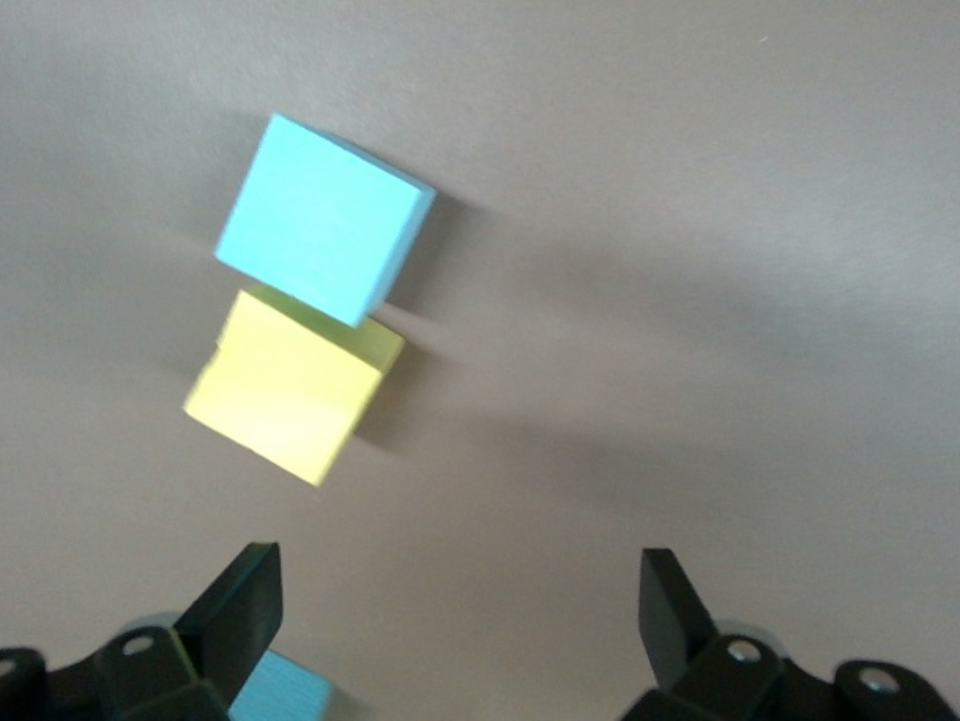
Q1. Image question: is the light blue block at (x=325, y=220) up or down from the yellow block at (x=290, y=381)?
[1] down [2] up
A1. [2] up

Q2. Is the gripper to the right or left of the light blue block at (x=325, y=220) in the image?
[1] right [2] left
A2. [1] right

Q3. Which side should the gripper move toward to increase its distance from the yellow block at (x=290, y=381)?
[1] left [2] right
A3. [2] right

